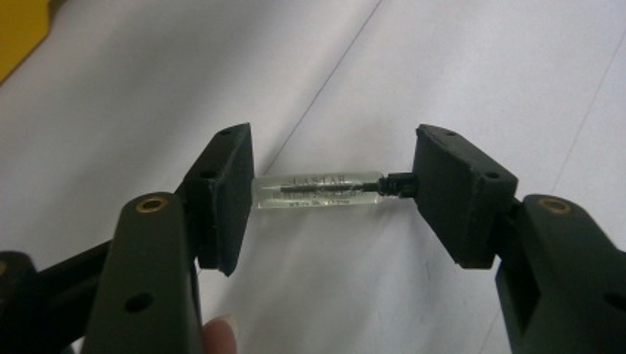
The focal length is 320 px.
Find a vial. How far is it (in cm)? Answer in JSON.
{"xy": [321, 189], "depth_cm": 9.6}
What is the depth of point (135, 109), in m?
0.123
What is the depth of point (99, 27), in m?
0.130
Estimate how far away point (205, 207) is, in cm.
7.7
